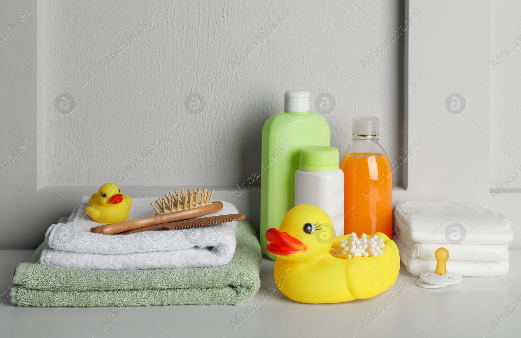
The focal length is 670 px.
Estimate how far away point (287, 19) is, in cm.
92.1
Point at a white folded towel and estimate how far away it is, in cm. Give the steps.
Position in the image: (138, 244)
Edge pixels: (43, 250), (235, 241)
Size in the image = √((235 - 43)² + (250 - 241)²) = 192 px
True size ≈ 21.6 cm
Distance = focal length · true size / size in the image = 670 · 21.6 / 192 = 75.4 cm
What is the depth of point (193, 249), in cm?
75.4
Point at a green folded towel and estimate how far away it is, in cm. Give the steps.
Position in the image: (142, 283)
Edge pixels: (11, 291), (259, 272)
Size in the image = √((259 - 11)² + (291 - 272)²) = 249 px
True size ≈ 27.3 cm
Distance = focal length · true size / size in the image = 670 · 27.3 / 249 = 73.5 cm
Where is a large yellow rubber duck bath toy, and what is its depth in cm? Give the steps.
Position in the image: (322, 265)
Edge pixels: (265, 236), (392, 285)
Size in the image = √((392 - 265)² + (285 - 236)²) = 136 px
True size ≈ 14.9 cm
Distance = focal length · true size / size in the image = 670 · 14.9 / 136 = 73.4 cm
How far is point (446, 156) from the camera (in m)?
0.924
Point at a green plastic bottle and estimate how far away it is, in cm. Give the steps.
Position in the image: (285, 156)
Edge pixels: (262, 250), (304, 90)
Size in the image = √((304 - 262)² + (250 - 90)²) = 165 px
True size ≈ 21.4 cm
Distance = focal length · true size / size in the image = 670 · 21.4 / 165 = 86.9 cm
